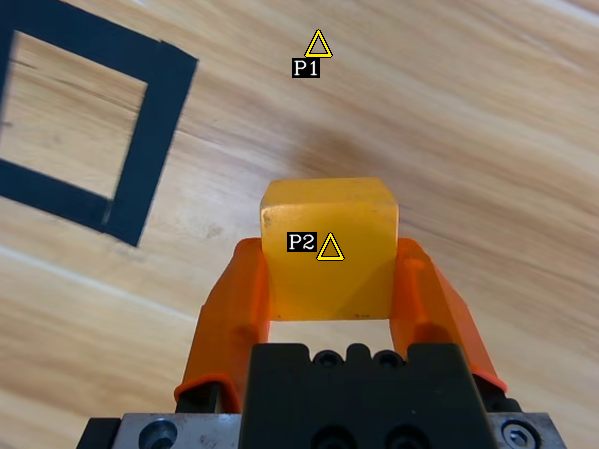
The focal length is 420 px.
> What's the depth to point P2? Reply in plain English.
12.8 cm from the camera.
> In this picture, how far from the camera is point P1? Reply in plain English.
19.3 cm or so.
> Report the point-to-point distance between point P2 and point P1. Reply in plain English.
Roughly 11.2 cm in a straight line.
